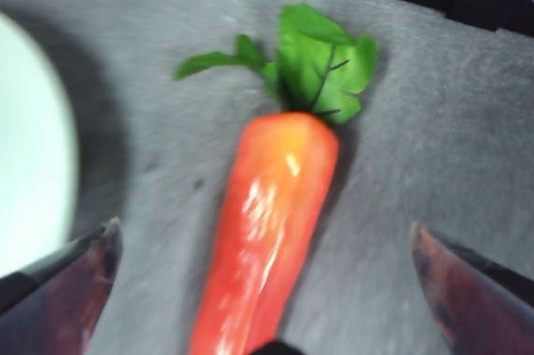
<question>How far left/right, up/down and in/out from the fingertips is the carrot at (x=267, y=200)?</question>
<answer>left by 1 millimetre, up by 2 millimetres, forward by 19 millimetres</answer>
